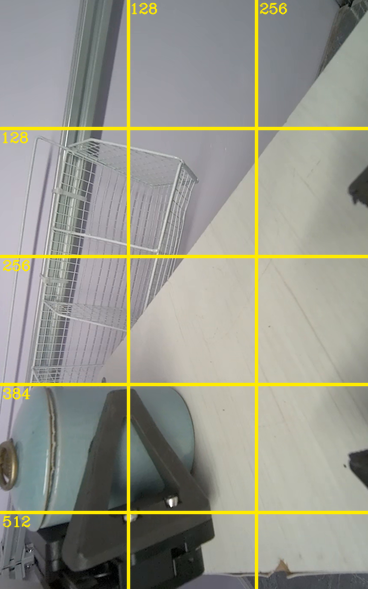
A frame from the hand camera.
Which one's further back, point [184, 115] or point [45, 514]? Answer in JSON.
{"result": "point [184, 115]"}
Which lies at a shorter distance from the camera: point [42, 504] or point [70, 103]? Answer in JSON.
{"result": "point [42, 504]"}
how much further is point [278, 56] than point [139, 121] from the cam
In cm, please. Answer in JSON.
{"result_cm": 8.2}
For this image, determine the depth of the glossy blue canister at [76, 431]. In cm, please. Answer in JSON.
{"result_cm": 15.2}
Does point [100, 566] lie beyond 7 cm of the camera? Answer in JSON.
{"result": true}
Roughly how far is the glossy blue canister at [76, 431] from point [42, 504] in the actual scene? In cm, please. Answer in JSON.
{"result_cm": 3.7}
